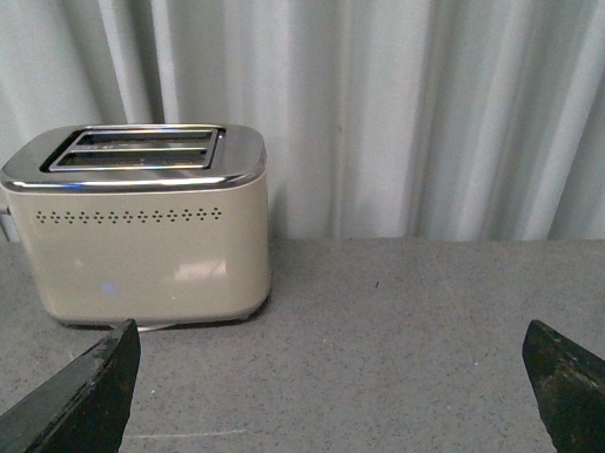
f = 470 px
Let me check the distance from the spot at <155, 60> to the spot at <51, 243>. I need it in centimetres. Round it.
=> Approx. 28 centimeters
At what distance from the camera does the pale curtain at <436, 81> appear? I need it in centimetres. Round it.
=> Approx. 61 centimeters
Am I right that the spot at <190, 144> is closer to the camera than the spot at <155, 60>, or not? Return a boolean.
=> True
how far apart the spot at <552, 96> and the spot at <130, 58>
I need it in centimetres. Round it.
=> Approx. 54 centimeters
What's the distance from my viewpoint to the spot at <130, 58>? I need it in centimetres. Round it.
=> Approx. 56 centimeters
